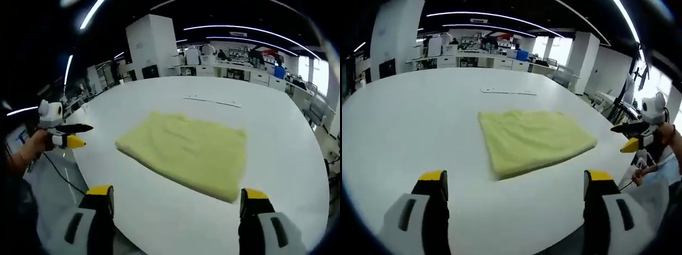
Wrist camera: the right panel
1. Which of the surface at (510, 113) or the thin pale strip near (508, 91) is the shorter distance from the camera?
The surface at (510, 113) is closer to the camera.
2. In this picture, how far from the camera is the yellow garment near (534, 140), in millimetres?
The depth is 304 mm.
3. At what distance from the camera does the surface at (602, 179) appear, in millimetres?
Somewhere near 69 mm.
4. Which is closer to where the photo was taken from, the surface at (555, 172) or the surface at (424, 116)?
The surface at (555, 172) is closest.
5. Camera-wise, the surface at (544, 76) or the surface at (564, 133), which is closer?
The nearer one is the surface at (564, 133).
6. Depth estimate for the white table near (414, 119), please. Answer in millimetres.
Close to 283 mm.
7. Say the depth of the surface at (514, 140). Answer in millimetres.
Roughly 293 mm from the viewpoint.
